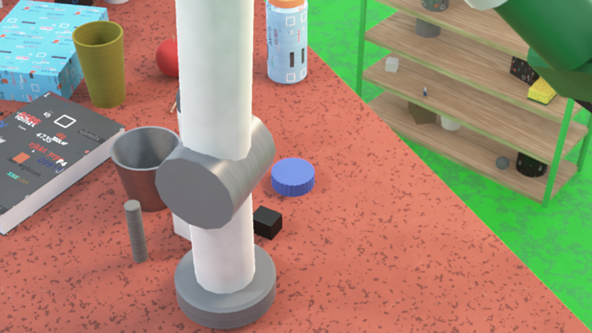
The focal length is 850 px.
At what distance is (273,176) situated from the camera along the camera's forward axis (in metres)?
1.112

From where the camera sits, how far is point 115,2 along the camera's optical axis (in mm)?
1505

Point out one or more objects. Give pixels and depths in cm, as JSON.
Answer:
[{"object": "cup", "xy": [102, 61], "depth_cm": 120.1}, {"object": "block", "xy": [267, 222], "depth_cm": 103.5}, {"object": "cylinder", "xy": [136, 230], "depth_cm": 98.3}, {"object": "cap", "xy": [293, 177], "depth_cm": 111.0}]

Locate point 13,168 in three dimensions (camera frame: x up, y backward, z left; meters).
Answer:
(-0.002, -1.105, 0.369)

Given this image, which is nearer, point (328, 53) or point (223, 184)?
point (223, 184)

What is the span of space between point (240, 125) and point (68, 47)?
591 mm

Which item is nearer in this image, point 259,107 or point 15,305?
point 15,305

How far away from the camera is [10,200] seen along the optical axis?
41.60 inches

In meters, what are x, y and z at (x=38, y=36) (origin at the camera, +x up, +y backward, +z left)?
(0.202, -1.315, 0.400)

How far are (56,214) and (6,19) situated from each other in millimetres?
432

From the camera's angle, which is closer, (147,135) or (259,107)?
(147,135)

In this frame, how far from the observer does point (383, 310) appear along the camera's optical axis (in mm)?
961

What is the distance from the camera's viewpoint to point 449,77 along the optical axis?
2562 mm

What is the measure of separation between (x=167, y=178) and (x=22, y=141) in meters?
0.405

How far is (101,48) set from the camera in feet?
3.889

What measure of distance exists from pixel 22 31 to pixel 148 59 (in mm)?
200

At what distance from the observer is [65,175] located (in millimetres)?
1111

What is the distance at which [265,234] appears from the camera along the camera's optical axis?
1046mm
